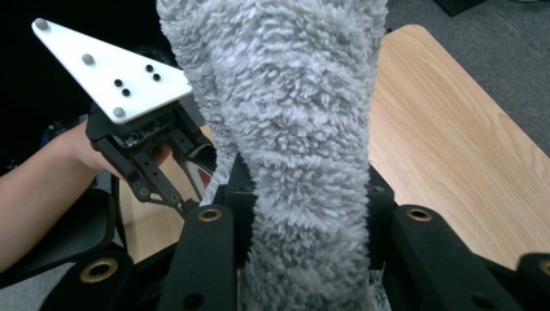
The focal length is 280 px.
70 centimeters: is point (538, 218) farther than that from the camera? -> No.
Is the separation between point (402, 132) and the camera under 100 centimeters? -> Yes.
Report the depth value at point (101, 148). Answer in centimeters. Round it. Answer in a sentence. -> Seen from the camera, point (101, 148) lies at a depth of 20 centimeters.
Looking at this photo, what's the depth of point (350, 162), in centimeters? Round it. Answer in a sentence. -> Along the camera's viewing axis, point (350, 162) is 7 centimeters out.
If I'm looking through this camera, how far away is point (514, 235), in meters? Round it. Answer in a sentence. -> In camera coordinates, point (514, 235) has a depth of 0.33 meters.
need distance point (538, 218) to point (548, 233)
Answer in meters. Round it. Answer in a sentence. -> The straight-line distance between point (538, 218) and point (548, 233) is 0.02 meters.
